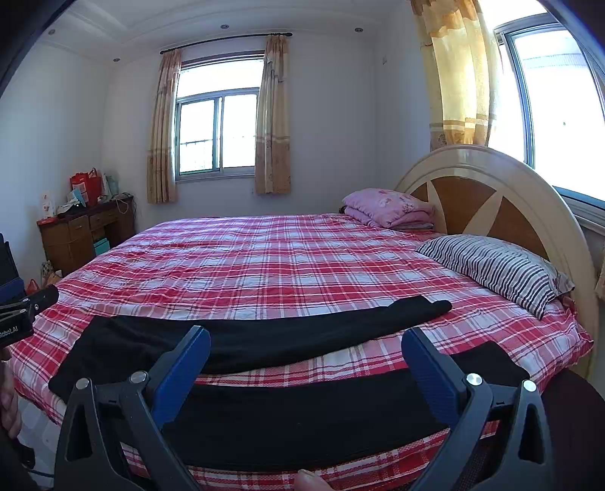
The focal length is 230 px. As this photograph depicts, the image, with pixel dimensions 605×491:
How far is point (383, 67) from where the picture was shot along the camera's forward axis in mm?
1687

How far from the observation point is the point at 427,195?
1.344m

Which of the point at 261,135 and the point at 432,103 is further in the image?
the point at 261,135

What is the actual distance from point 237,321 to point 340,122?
237.4 centimetres

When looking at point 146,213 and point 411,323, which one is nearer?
point 411,323

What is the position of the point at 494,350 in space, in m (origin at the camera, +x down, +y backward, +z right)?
(0.154, -0.277, 0.325)

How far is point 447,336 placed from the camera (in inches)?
14.00

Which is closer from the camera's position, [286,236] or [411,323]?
[411,323]

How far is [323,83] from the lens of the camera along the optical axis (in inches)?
77.67

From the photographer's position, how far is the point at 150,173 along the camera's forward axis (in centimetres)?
200.8

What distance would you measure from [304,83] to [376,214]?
1.810 meters

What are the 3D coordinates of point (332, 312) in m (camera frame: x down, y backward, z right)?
(0.113, -0.491, 0.060)

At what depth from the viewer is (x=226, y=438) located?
0.695ft

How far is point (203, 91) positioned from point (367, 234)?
240.6 centimetres

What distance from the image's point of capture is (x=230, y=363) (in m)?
0.338

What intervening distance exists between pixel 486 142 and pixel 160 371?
1368mm

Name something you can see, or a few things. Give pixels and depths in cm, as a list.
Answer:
- headboard (473, 189): 92.1 cm
- striped pillow (495, 268): 53.6 cm
- folded pink quilt (390, 208): 122.8 cm

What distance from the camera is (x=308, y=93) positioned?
2004mm
